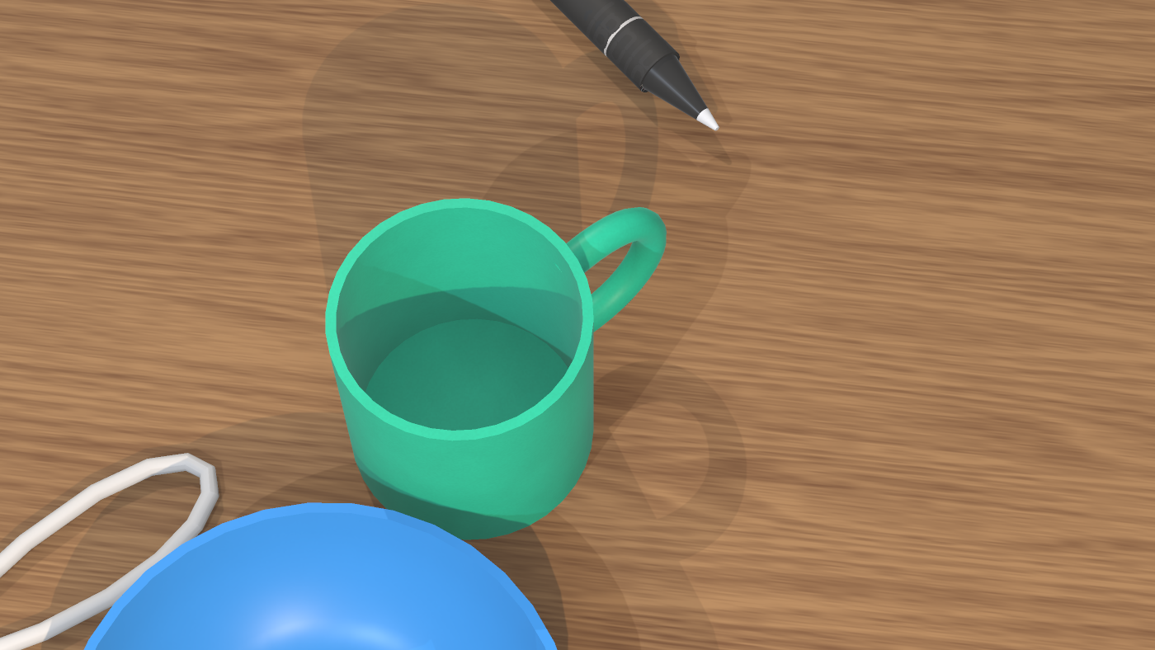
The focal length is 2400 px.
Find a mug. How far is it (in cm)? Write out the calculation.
Location: (477, 356)
Opposite edges: (407, 515), (519, 211)
Apparent size = √((519 − 407)² + (515 − 211)²) = 324 px
Actual size ≈ 9.9 cm
Distance from the camera = focal length × actual size ÷ apparent size = 2400 × 9.9 ÷ 324 = 73.3 cm
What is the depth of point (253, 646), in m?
0.702
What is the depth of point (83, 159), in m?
0.781
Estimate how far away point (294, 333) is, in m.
0.754
